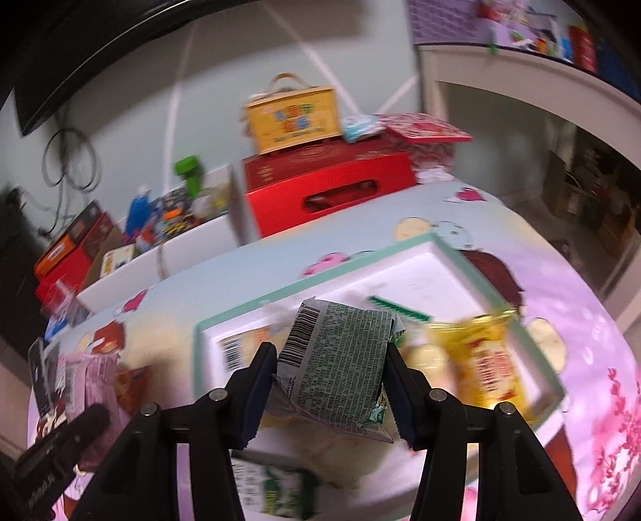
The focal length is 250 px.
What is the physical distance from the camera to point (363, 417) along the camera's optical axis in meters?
0.093

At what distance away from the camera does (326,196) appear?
42.6cm

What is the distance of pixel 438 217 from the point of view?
12.31 inches

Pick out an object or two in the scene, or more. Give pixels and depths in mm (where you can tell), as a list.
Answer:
- green-white packet (277, 489): 126 mm
- green snack packet (341, 361): 107 mm
- yellow carry box (293, 118): 457 mm
- white shelf (521, 80)
- yellow packet (489, 365): 134 mm
- white tray (437, 257): 266 mm

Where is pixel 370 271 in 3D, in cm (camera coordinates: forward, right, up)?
(26.9, 5.1, 1.2)

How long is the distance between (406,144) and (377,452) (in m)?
0.546

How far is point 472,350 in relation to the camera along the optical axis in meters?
0.146

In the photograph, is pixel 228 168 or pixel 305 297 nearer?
pixel 305 297

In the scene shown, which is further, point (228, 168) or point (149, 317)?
point (228, 168)

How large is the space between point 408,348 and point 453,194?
0.987 feet

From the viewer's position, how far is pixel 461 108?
613mm

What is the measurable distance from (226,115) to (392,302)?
0.586 metres

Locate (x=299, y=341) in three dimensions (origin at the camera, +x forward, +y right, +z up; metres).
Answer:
(0.115, -0.012, -0.028)

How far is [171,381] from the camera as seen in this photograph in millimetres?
224

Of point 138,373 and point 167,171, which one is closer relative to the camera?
point 138,373

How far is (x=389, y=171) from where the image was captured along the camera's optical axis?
431mm

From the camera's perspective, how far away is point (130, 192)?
0.506 meters

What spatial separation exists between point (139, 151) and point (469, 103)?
3.517 ft
